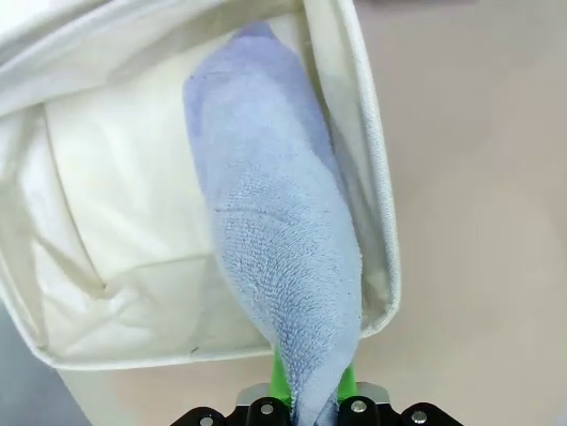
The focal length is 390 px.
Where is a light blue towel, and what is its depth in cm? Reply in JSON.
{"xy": [286, 243], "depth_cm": 14.3}
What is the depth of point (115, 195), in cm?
31.7
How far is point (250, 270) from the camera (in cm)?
14.4
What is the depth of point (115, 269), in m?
0.346
